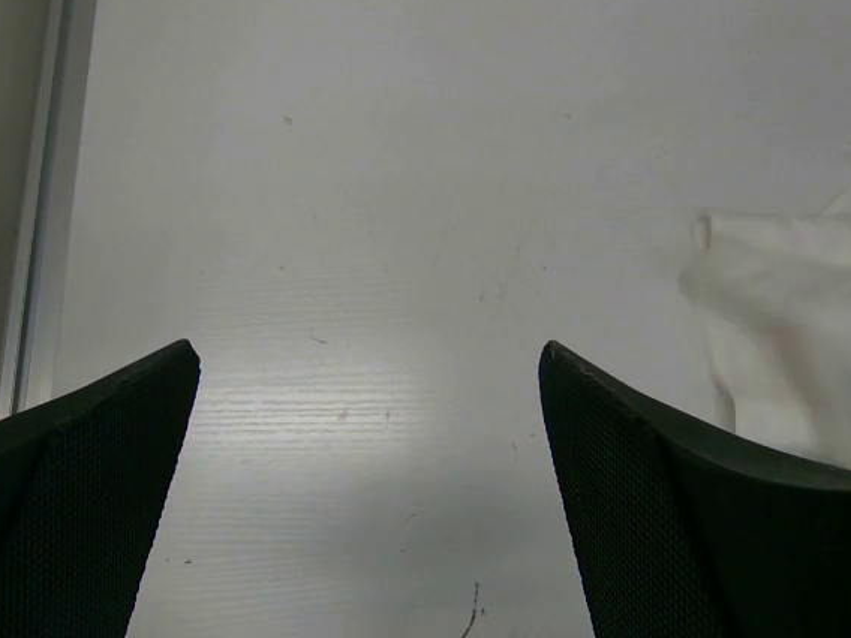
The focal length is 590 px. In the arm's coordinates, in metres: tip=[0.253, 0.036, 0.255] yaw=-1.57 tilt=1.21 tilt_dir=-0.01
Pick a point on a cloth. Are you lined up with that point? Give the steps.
Cloth: at (775, 285)
Going straight down, the gripper lands at: (369, 429)
Offset right in the picture: about 0.288 m
Offset up in the picture: about 0.104 m
Picture right, in the arm's axes = (cos(yaw), sin(yaw)) = (cos(-1.57), sin(-1.57)) = (0.001, -1.000)
Picture up, in the arm's axes = (-sin(yaw), cos(yaw)) = (1.000, 0.001)
Move = offset right * picture right + offset up * picture up = 0.288 * (0.001, -1.000) + 0.104 * (1.000, 0.001) = (0.104, -0.288) m
Goal = tip + move = (0.253, 0.036) + (0.104, -0.288) = (0.357, -0.252) m
Distance to move = sqrt(0.104^2 + (-0.288)^2) = 0.306 m
Lined up (within 0.02 m)? 0.306 >= 0.02, so no
